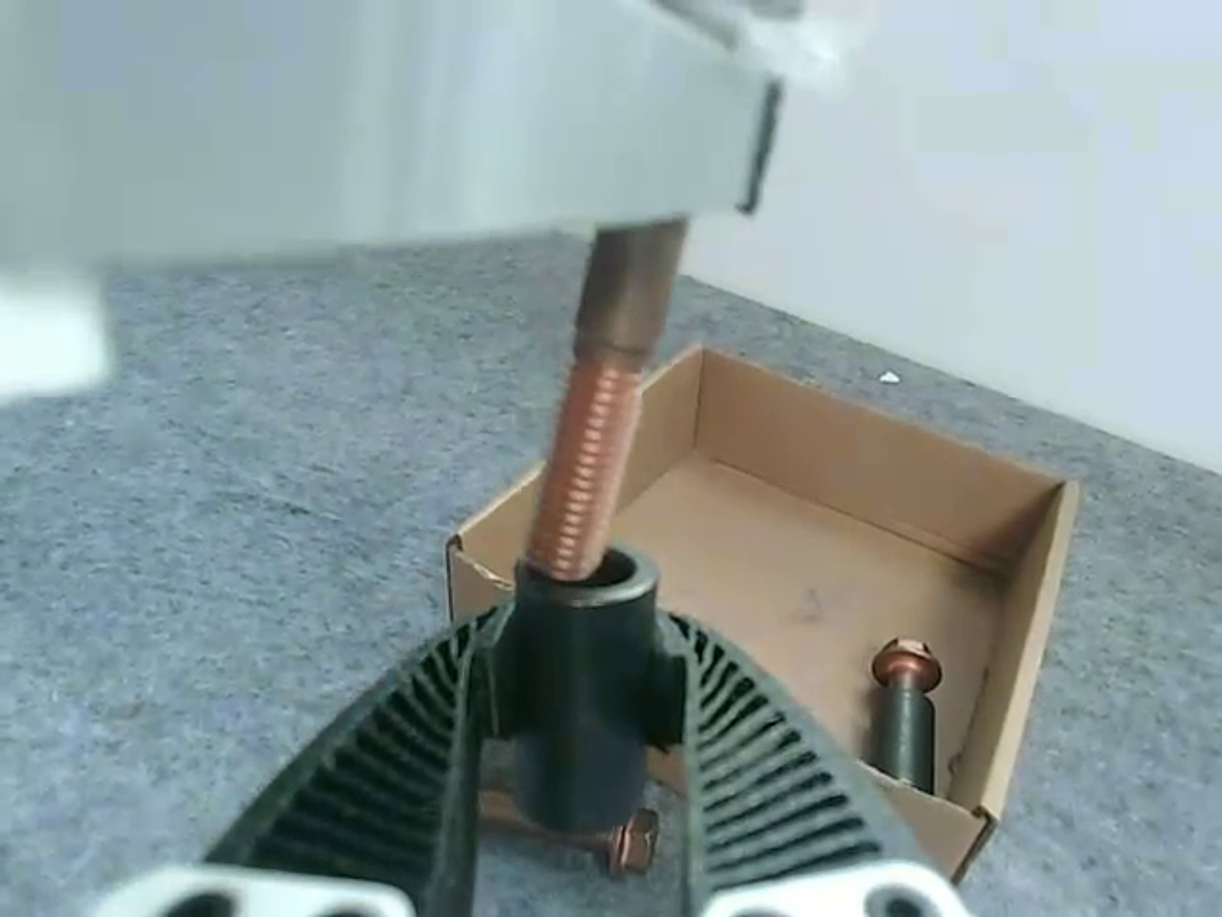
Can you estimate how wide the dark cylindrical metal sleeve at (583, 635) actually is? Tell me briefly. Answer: Somewhere near 17mm.
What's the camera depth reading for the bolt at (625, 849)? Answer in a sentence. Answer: The camera is 216mm from the bolt at (625, 849).
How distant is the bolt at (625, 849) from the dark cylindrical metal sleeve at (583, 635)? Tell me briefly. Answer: Straight line: 136mm.
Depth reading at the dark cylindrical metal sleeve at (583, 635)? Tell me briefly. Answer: Close to 103mm.
